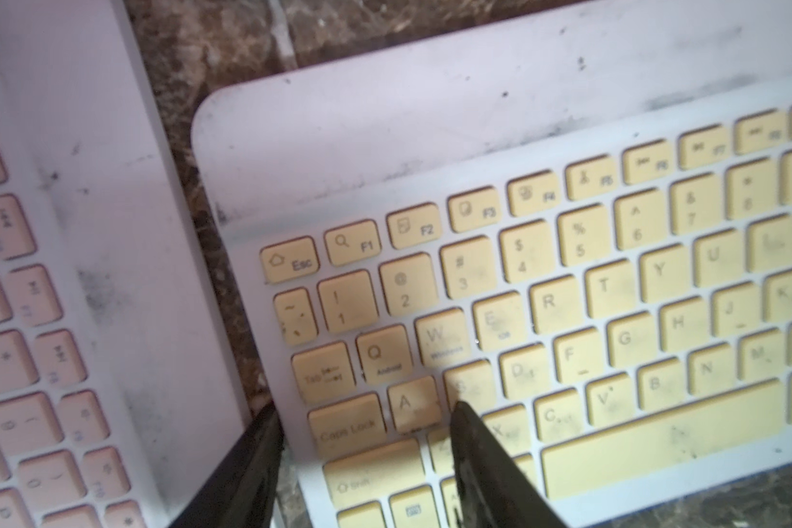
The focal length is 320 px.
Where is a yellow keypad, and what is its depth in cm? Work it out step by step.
Position in the image: (475, 208)
Edge pixels: (449, 216), (500, 203)
Span in pixels = sqrt((500 - 449)^2 + (216 - 203)^2) = 53 px
Physical span: about 1.4 cm
Depth = focal length * physical span / span in pixels = 320 * 1.4 / 53 = 8.5 cm
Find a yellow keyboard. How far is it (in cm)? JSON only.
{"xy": [600, 300], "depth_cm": 9.3}
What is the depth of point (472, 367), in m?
0.093
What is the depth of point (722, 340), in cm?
10.0
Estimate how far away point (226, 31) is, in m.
0.078
